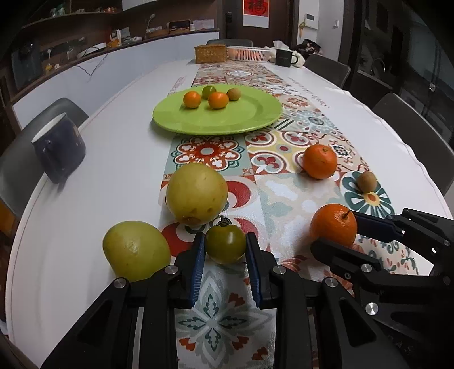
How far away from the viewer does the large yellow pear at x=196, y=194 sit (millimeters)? 117
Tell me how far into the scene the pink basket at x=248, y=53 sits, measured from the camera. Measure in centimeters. 67.4
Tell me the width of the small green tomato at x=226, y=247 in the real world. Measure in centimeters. 2.9
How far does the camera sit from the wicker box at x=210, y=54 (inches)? 25.5
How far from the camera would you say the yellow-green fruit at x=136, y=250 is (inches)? 3.5
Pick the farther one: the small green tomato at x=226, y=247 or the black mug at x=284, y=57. black mug
